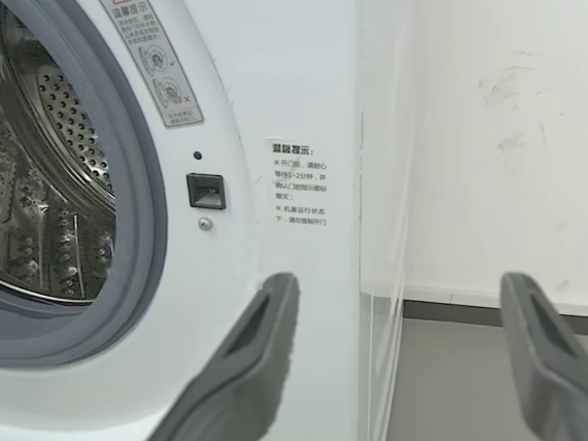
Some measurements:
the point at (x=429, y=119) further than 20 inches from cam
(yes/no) yes
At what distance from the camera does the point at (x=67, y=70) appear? 12.9 inches
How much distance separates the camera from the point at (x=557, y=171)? 32.3 inches
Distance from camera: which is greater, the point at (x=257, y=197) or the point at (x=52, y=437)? the point at (x=52, y=437)
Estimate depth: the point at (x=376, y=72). 12.0 inches
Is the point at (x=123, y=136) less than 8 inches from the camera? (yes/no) no
